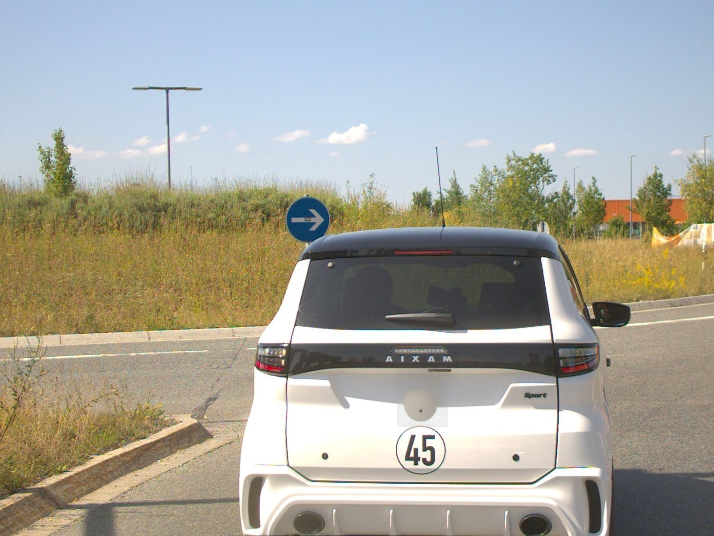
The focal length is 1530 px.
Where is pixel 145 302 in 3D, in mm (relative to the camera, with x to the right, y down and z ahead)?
(-2841, 462, 20475)

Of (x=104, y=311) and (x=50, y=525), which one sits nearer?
(x=50, y=525)

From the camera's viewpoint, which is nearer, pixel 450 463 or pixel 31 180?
pixel 450 463

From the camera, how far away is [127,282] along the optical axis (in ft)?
69.5

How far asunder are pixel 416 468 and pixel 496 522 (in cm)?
36

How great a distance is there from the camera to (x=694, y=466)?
9075 millimetres

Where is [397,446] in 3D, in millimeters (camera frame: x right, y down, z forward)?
(159, 686, 5929)

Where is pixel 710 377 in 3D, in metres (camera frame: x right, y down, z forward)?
(3.05, 0.94, 13.21)

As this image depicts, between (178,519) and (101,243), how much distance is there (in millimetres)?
15503

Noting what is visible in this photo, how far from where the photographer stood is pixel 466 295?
6027 mm

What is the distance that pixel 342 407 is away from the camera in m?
6.01

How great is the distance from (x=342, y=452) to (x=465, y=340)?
65cm

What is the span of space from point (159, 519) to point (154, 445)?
1.68 meters

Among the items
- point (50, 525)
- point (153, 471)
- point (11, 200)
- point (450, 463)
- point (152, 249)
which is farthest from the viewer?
point (11, 200)

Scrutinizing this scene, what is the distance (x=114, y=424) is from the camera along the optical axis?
9965 mm

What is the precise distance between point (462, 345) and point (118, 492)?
3159mm

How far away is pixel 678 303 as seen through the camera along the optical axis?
2206 centimetres

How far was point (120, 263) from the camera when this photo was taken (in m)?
22.1

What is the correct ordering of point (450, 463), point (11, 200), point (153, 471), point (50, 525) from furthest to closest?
point (11, 200), point (153, 471), point (50, 525), point (450, 463)

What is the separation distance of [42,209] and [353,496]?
20.0 meters

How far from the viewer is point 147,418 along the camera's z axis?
10081 mm

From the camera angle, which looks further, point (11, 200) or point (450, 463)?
point (11, 200)

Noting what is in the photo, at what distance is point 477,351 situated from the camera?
5.91 metres
